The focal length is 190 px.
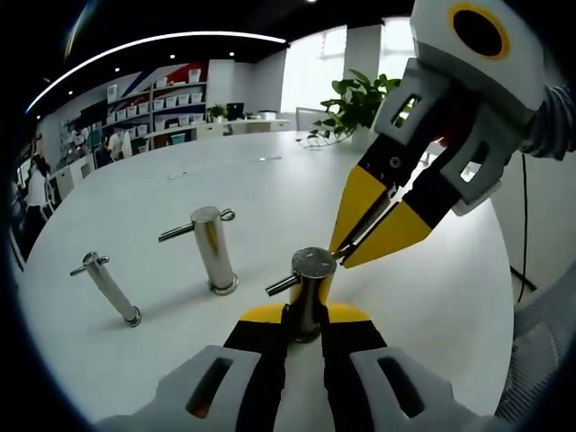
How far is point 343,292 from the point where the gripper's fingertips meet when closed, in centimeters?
4.1

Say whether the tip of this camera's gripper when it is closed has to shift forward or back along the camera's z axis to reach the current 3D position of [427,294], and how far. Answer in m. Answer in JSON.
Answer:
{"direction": "forward", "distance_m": 0.022}

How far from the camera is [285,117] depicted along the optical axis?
3625 mm

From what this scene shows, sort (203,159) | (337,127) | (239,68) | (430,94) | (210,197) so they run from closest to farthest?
(430,94)
(210,197)
(203,159)
(337,127)
(239,68)

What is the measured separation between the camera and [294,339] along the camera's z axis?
0.344 ft

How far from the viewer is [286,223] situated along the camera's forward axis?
223 mm

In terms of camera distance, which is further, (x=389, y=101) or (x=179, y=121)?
(x=179, y=121)

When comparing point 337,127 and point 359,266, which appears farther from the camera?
point 337,127

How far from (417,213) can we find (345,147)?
0.787 metres

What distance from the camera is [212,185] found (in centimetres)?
30.6

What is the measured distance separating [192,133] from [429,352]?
4.543 meters

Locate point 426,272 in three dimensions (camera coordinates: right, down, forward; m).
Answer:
(0.132, 0.054, 0.162)

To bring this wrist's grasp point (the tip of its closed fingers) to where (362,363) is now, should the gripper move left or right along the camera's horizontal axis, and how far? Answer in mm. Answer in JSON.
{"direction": "right", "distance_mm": 18}

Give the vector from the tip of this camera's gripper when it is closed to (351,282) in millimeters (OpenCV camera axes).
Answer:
(41, -6, 37)

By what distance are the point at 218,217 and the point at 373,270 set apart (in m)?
0.140

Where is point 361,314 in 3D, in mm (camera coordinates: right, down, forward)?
(31, 48, 85)

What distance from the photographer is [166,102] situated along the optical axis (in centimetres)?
303.3

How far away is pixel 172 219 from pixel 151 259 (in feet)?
0.253

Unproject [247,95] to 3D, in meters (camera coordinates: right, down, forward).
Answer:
(-1.449, -3.497, 4.384)

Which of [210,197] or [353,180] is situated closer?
[353,180]

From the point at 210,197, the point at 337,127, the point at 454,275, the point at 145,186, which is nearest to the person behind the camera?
the point at 454,275

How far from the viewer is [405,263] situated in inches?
6.86

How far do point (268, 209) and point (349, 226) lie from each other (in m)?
0.168

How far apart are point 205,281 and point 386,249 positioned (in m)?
0.136

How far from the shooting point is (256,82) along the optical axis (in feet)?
13.771

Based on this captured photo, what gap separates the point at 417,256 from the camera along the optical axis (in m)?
0.185

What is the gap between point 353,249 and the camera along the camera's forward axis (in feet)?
0.310
